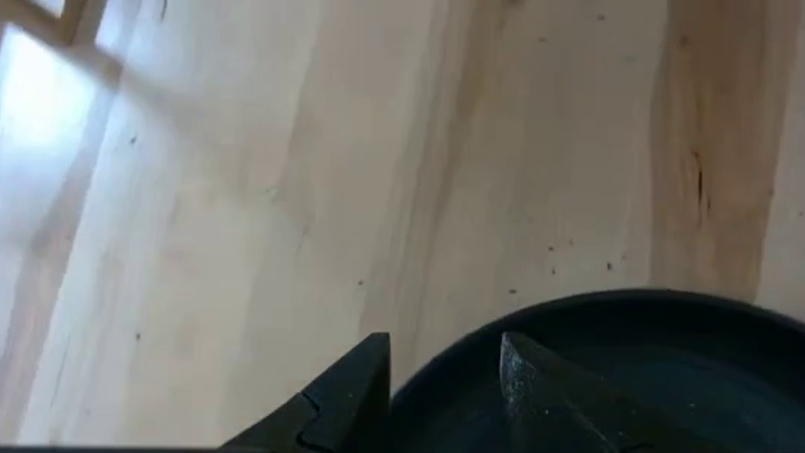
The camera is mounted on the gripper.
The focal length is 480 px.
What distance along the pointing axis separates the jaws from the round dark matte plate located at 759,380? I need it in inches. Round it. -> ~1 in
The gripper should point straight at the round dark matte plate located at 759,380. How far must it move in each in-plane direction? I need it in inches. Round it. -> right: 4 in, down: 1 in
